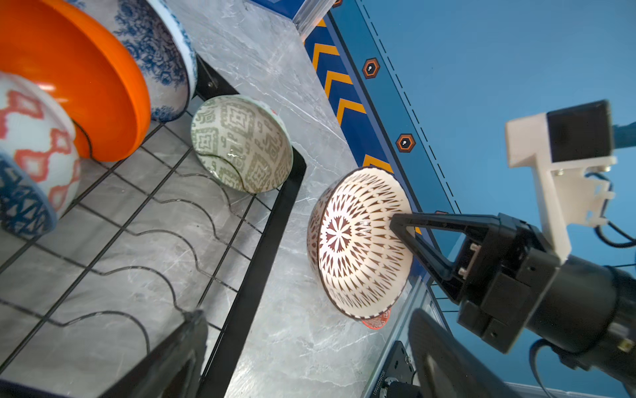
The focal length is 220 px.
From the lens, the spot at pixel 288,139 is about 23.9 centimeters away.
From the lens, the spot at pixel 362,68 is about 57.4 centimeters away.
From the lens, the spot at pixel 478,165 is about 47.6 centimeters away.
